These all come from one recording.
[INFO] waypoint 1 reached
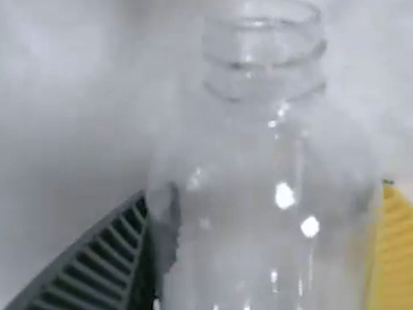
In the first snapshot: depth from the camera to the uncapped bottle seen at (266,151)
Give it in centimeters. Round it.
About 11 cm
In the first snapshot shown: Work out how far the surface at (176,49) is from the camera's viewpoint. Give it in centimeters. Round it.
About 11 cm
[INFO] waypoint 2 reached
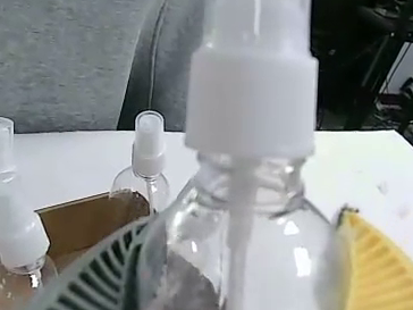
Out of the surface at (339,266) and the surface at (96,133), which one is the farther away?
The surface at (96,133)
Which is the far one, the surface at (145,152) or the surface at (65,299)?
The surface at (145,152)
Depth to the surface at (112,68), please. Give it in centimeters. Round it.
About 54 cm
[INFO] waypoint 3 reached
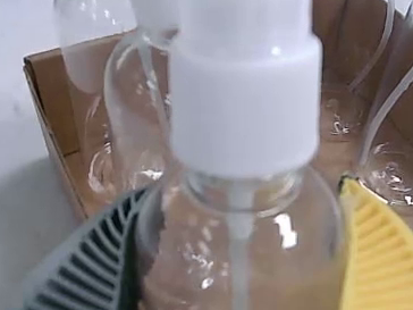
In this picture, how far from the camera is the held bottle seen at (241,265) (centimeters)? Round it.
About 10 cm
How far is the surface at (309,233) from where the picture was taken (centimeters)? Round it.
About 10 cm
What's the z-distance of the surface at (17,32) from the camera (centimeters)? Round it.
About 34 cm
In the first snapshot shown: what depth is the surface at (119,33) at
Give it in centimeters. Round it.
About 11 cm
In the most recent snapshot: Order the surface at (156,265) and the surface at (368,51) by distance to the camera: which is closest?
The surface at (156,265)
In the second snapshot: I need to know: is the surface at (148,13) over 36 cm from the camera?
Yes
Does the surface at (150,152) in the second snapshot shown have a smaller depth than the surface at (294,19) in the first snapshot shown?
No
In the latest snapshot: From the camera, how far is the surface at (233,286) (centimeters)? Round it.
About 10 cm
